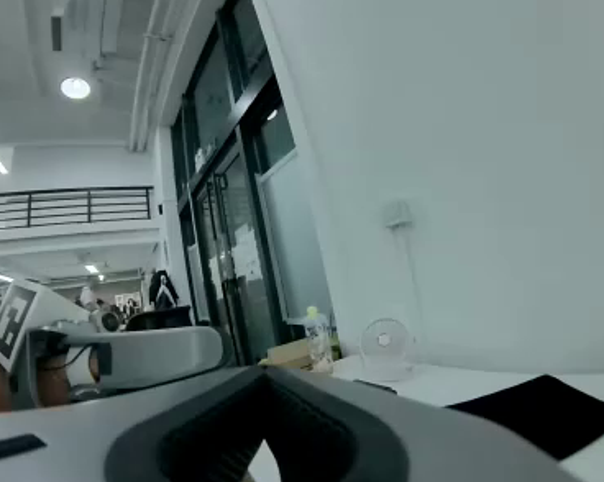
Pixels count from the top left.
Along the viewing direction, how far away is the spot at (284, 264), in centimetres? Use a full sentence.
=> The spot at (284, 264) lies at roughly 207.0 centimetres from the camera.
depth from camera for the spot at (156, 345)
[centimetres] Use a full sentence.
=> The depth at the spot at (156, 345) is 12.7 centimetres.
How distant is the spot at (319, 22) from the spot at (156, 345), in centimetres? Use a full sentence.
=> The segment joining the spot at (156, 345) and the spot at (319, 22) has a length of 150.9 centimetres.
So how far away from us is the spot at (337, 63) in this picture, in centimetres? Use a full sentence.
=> In this image, the depth of the spot at (337, 63) is roughly 100.3 centimetres.
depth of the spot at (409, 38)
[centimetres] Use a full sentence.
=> The spot at (409, 38) has a depth from the camera of 73.3 centimetres.
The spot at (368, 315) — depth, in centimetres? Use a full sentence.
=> The distance from the camera to the spot at (368, 315) comes out to 97.3 centimetres.
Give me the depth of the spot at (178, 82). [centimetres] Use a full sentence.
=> The camera sees the spot at (178, 82) at a depth of 361.6 centimetres.
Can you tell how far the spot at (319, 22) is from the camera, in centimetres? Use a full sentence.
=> The z-distance from the camera to the spot at (319, 22) is 104.3 centimetres.
